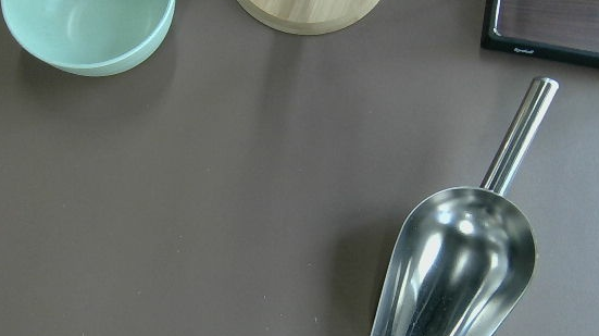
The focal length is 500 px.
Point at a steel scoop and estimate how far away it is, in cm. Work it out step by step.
Position in the image: (461, 265)
Edges: (425, 200), (535, 255)
Apparent span = sqrt((535 - 425)^2 + (255 - 200)^2) = 123 px
True span ≈ 8.5 cm
Distance from the camera = focal length * true span / apparent span = 500 * 8.5 / 123 = 34.6 cm
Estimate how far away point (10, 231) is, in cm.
40.8
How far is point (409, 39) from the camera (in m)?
0.43
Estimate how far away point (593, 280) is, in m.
0.39
